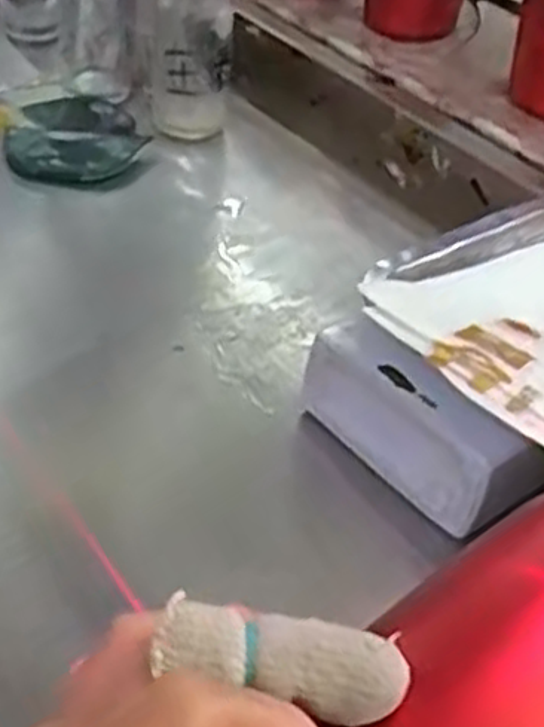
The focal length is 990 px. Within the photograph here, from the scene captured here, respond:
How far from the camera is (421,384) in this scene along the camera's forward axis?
428 mm

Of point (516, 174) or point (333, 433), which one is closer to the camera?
point (333, 433)

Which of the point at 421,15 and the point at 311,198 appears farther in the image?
the point at 421,15

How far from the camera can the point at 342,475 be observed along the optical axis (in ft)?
1.527

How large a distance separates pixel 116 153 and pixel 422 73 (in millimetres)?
245

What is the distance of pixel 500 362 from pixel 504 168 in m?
0.256

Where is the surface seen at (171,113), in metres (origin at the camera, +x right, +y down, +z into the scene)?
(-0.069, -0.173, 0.676)

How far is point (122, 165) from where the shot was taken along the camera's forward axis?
2.083 feet

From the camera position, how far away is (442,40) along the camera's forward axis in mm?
794

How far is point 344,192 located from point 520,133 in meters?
0.129

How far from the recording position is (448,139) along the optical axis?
0.648 meters

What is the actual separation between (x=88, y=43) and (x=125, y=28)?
2.9 centimetres

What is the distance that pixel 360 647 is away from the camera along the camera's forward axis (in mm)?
221

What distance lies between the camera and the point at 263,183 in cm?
66.0

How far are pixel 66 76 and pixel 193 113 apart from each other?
0.111 m

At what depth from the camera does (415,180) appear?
67.5 centimetres

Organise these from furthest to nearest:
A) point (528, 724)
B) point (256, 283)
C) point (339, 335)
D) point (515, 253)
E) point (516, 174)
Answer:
point (516, 174) → point (256, 283) → point (515, 253) → point (339, 335) → point (528, 724)

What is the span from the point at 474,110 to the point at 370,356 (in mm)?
324

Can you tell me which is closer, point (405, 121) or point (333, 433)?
point (333, 433)

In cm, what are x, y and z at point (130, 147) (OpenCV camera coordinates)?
(-9.4, -14.2, 64.5)

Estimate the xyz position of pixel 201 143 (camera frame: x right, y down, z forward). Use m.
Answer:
(-0.051, -0.157, 0.700)

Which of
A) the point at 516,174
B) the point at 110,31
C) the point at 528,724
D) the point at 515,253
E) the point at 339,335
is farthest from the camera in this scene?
the point at 110,31

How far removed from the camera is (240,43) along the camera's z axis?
29.41 inches
